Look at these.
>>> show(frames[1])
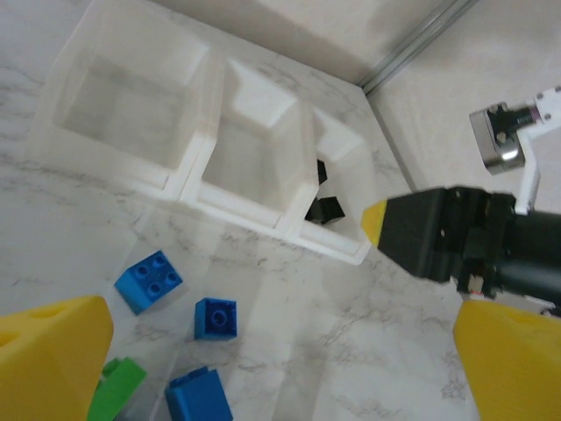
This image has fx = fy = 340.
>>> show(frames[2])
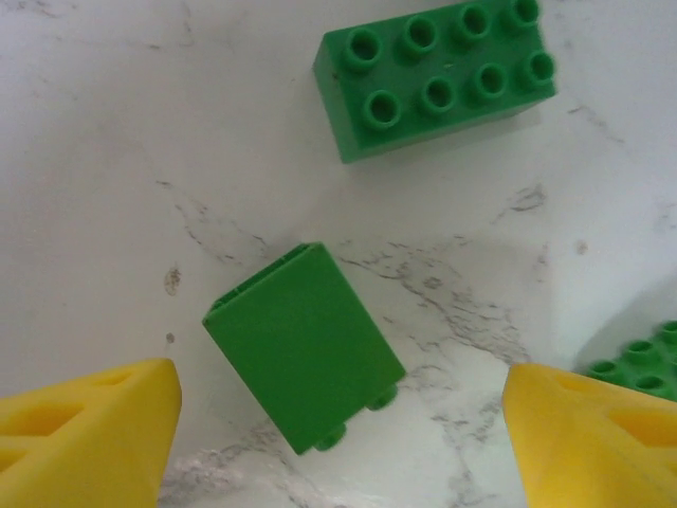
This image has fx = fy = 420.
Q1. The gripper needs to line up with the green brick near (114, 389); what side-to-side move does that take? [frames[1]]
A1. 4.2 in to the left.

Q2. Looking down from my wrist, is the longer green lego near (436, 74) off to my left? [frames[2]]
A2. No.

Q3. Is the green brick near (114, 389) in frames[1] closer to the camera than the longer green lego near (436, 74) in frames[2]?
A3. No.

